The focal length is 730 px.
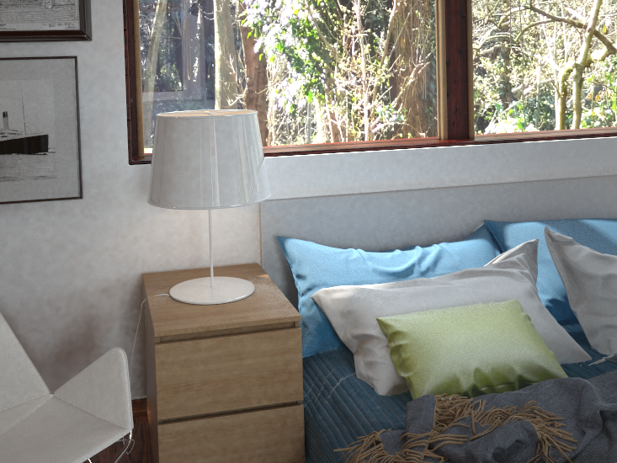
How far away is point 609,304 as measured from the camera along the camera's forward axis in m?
2.55

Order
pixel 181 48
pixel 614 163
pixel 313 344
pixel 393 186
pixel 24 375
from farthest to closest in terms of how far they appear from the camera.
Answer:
pixel 614 163
pixel 393 186
pixel 181 48
pixel 313 344
pixel 24 375

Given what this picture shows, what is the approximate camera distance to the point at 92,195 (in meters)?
2.61

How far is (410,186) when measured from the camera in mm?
2944

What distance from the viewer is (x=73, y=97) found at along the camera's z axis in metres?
2.48

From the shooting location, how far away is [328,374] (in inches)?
95.3

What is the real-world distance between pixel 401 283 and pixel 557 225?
827mm

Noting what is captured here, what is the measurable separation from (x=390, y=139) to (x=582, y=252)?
85cm

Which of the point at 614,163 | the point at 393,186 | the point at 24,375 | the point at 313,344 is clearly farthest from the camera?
the point at 614,163

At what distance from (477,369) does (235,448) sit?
2.39 ft

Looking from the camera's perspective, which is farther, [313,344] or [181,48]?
[181,48]

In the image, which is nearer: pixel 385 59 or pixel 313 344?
pixel 313 344

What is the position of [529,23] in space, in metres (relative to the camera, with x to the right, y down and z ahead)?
(0.95, -0.89, 3.10)

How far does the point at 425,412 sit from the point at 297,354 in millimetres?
444

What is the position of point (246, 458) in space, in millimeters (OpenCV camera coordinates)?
(-183, 644, 2279)

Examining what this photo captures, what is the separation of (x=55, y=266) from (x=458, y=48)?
1.80 m

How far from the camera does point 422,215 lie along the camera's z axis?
9.65 feet

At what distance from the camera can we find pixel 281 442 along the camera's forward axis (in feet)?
7.55

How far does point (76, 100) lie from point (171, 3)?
522 mm

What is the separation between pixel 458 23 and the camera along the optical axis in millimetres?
3002

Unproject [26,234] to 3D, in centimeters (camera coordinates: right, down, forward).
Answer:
(-99, 1, 258)

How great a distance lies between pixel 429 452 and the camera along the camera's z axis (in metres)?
1.85

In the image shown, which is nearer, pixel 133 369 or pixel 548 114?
pixel 133 369
